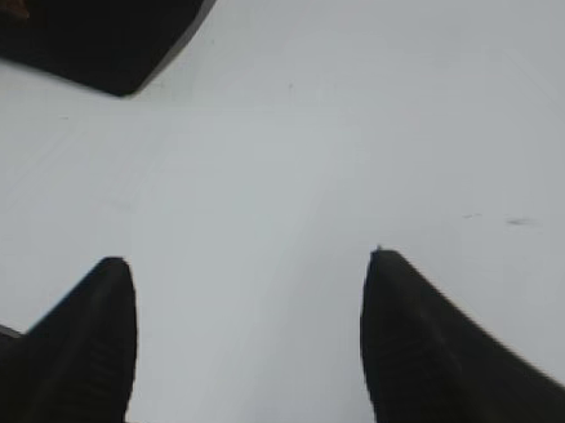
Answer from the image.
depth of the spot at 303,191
39.9 centimetres
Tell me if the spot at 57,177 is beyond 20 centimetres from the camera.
yes
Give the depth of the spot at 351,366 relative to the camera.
34.7 centimetres
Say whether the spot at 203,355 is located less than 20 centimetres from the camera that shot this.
no
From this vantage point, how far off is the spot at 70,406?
8.0 centimetres
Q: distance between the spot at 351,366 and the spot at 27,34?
29.3 centimetres
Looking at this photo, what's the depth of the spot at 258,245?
37.8 centimetres
